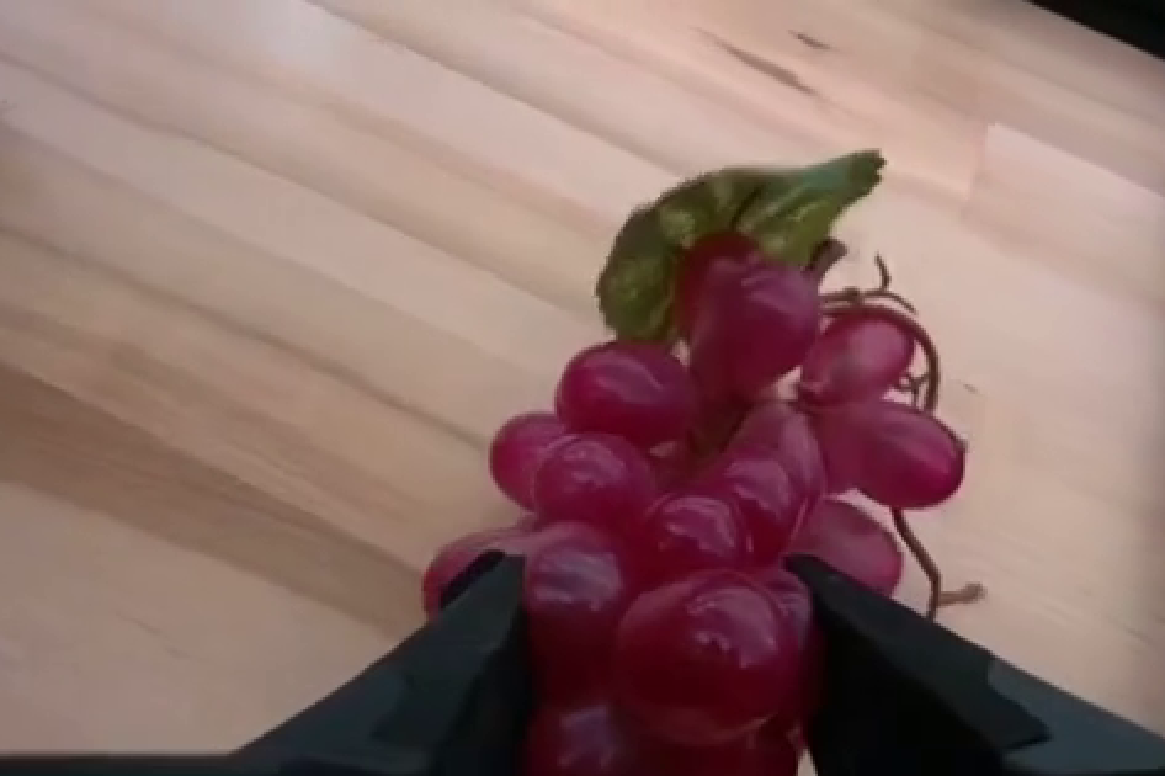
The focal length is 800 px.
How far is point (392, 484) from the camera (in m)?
0.151
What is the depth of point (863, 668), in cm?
8.1
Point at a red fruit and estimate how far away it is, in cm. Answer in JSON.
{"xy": [708, 651], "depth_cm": 8.3}
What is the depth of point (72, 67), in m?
0.187
